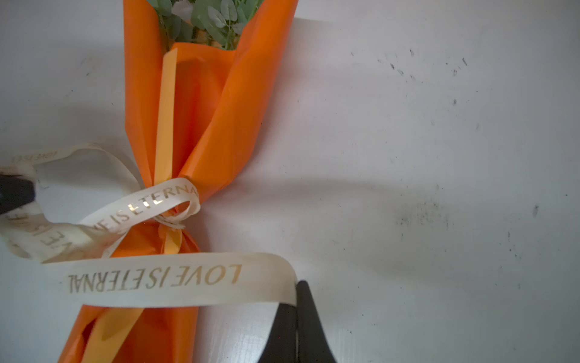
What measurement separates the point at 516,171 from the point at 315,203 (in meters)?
0.23

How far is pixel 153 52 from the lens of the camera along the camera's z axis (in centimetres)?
22.8

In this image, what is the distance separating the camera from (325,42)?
304mm

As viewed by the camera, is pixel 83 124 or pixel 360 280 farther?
pixel 83 124

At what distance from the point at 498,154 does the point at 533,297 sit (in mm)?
141

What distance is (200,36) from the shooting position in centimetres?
30.2

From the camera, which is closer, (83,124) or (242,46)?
(242,46)

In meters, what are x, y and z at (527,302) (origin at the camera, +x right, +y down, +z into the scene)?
(0.221, 0.113, 0.193)

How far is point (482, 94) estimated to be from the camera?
263 mm

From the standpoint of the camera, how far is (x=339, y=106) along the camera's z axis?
0.27m

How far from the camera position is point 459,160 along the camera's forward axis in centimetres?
23.8

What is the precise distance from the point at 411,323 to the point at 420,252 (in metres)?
0.06

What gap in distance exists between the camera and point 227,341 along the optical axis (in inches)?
7.74

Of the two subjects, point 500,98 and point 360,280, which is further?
point 500,98

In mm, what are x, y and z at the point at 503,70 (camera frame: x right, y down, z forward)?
(279, -134, 272)

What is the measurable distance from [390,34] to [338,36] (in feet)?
0.25

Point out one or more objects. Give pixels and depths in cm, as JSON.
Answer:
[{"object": "cream ribbon", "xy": [175, 280], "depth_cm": 8.9}]

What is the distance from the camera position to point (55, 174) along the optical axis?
263 mm
